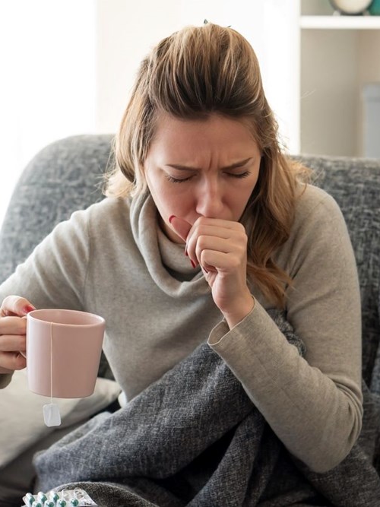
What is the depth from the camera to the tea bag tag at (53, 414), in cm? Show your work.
Opposite edges: (52, 402), (52, 427)
Physical span across the view ≈ 2.7 cm
Apparent span = 427 - 402 = 25 px
Focal length ≈ 1740 px
Depth = focal length * physical span / apparent span = 1740 * 2.7 / 25 = 187.9 cm
